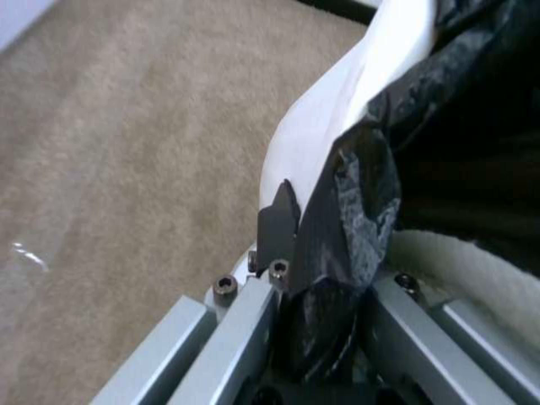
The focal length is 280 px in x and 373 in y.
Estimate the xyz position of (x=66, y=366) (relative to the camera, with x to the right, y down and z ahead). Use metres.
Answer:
(-0.242, 0.148, 0.324)

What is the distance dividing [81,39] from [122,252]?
1.318 feet

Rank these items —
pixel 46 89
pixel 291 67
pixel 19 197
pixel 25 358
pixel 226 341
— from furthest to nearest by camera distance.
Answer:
pixel 291 67
pixel 46 89
pixel 19 197
pixel 25 358
pixel 226 341

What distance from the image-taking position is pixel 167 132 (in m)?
0.513

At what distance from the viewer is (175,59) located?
2.004 ft

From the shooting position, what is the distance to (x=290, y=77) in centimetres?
66.9

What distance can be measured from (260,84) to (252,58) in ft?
0.238

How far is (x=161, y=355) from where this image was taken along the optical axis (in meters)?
0.094

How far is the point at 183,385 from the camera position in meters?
0.085

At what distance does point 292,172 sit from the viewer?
19.9 cm

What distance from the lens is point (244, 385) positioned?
0.322 feet

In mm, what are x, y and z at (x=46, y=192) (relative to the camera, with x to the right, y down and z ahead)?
(-337, -9, 411)

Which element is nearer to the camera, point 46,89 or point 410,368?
point 410,368

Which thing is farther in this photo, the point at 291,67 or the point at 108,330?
the point at 291,67

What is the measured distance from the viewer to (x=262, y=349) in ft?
0.367

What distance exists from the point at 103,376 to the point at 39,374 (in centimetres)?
6.8

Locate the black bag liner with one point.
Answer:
(343, 214)

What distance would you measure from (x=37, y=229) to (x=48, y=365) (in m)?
0.149
